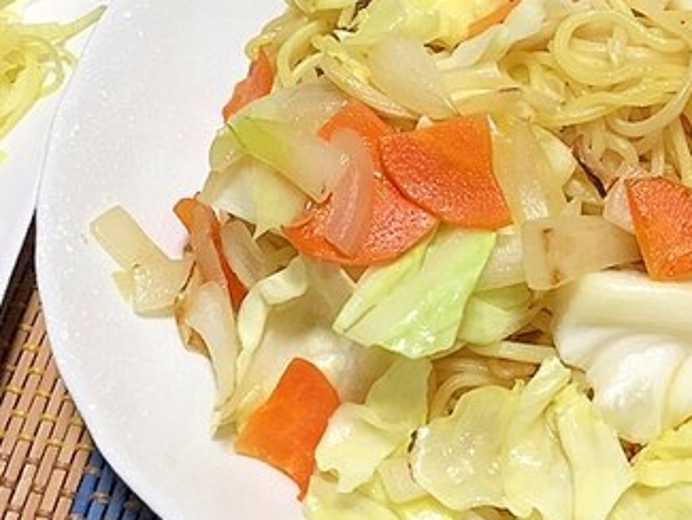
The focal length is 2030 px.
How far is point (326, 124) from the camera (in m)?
0.503
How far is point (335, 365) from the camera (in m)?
0.505
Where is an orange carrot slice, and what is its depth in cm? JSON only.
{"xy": [384, 207], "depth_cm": 48.6}
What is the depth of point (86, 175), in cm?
53.9
